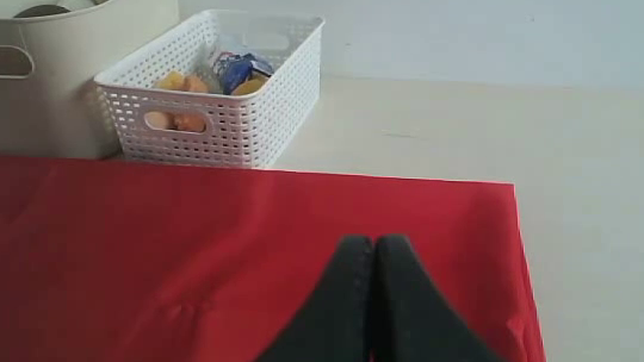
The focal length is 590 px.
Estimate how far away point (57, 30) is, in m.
0.475
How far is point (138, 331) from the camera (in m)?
0.355
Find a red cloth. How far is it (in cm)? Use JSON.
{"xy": [146, 280], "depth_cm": 39.1}
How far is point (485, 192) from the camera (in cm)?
48.2
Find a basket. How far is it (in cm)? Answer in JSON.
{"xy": [248, 131], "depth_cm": 48.3}
